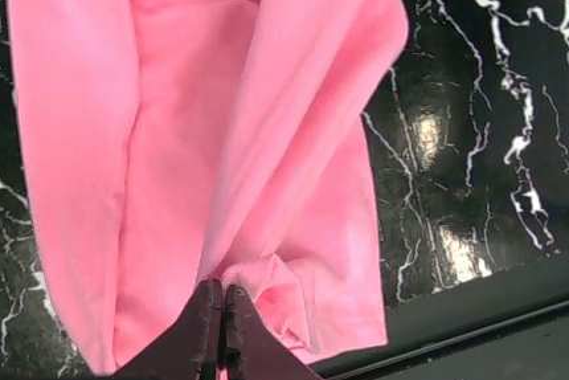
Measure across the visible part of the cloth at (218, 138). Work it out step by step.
Real size ~ 20.1 cm
Endpoints: (21, 144), (363, 134)
Apparent size = sqrt((363 - 21)**2 + (144 - 134)**2) = 342 px
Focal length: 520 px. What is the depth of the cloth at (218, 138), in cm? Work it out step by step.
Depth = focal length * real size / apparent size = 520 * 20.1 / 342 = 30.6 cm
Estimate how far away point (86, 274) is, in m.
0.300
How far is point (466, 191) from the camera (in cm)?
33.7
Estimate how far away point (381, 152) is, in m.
0.329
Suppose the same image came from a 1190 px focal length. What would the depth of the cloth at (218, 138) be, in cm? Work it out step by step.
Depth = focal length * real size / apparent size = 1190 * 20.1 / 342 = 69.9 cm
